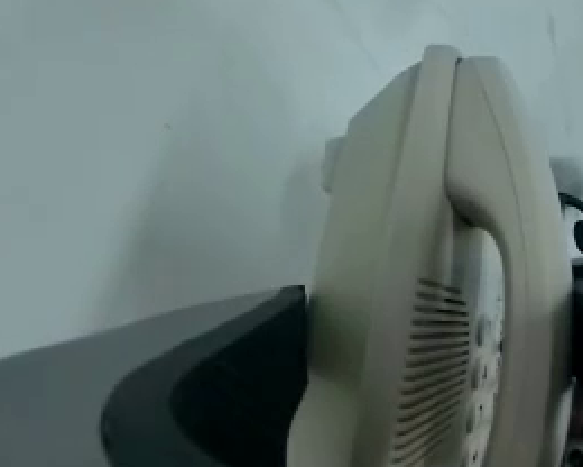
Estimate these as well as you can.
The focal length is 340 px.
How far back from the lens is the spot at (140, 144)? I need it in inches.
about 7.1 inches

Report the depth value at the spot at (510, 61). I need it in inches.
about 17.2 inches

Work out whether the spot at (229, 113) or the spot at (142, 39) is the more distant one.
the spot at (229, 113)

Give me the depth of the spot at (173, 66). I need it in inches.
about 7.8 inches

Guess how far the spot at (131, 5) is from the lens. I need it in inches.
about 6.8 inches

How far do you reckon the spot at (142, 39) is from the spot at (510, 61)? I need it in inches.
about 21.5 inches

